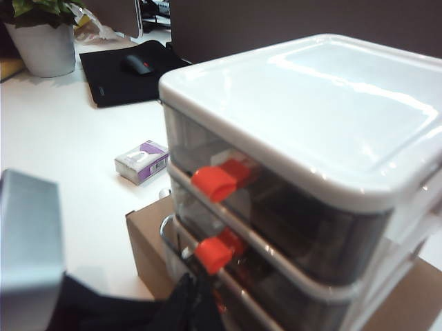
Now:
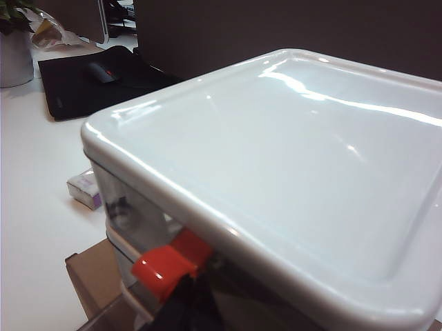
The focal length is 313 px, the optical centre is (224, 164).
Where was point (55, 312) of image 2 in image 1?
[109, 266]
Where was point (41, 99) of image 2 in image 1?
[83, 88]
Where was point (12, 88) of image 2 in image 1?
[57, 78]
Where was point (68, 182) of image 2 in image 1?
[116, 159]
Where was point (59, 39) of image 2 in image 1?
[97, 34]
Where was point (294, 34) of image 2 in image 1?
[324, 28]
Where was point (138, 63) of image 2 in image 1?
[171, 56]
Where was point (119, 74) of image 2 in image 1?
[154, 66]
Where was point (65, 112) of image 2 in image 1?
[107, 99]
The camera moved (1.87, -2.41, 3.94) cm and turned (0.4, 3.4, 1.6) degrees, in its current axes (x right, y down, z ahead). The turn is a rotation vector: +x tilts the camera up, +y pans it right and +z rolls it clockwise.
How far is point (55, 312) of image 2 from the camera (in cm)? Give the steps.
Same point in image 1: (109, 266)
Lens distortion: small
Corrected for the turn = (109, 266) rotated by (-0.4, -3.4, -1.6) degrees = (90, 274)
Parallax in y = 274 - 312 = -38 px
Pixels from centre = 274 - 164 = 110 px
Depth = (focal length * move down - pixels from centre * move ahead) / parallax = (313 * (-2.41) - 110 * 3.94) / (-38) = (-754.33 - 433.4) / (-38) = -1187.73 / (-38) = 31.3 cm
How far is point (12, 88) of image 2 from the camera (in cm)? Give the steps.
Same point in image 1: (57, 78)
Lens distortion: small
Corrected for the turn = (57, 78) rotated by (-0.4, -3.4, -1.6) degrees = (30, 83)
Parallax in x = 30 - 12 = 18 px
Pixels from centre = 30 - 224 = -194 px
Depth = (focal length * move right - pixels from centre * move ahead) / parallax = (313 * 1.87 - (-194) * 3.94) / 18 = (585.31 - (-764.36)) / 18 = 1349.67 / 18 = 75.0 cm
